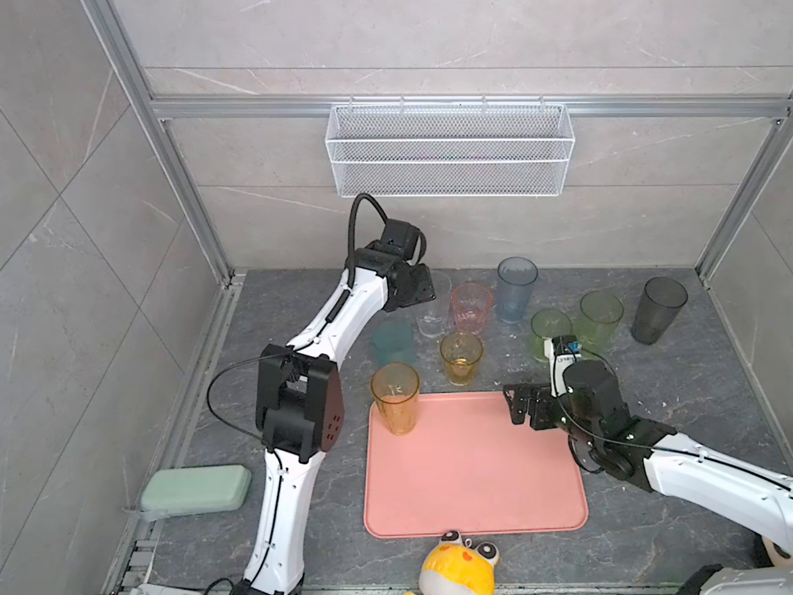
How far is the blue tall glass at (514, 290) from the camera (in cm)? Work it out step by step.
Endpoints: (507, 323), (521, 256)
Physical size ≈ 15.3 cm
Size in pixels = √((521 - 507)² + (323 - 256)²) = 68 px
Focal length ≈ 500 px
Depth = focal length × physical size / size in pixels = 500 × 15.3 / 68 = 112.5 cm
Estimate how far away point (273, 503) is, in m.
0.630
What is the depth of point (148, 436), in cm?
96.8
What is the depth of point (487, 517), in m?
0.850
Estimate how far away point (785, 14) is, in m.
0.843
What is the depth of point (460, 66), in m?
0.896
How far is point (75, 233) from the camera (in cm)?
77.4
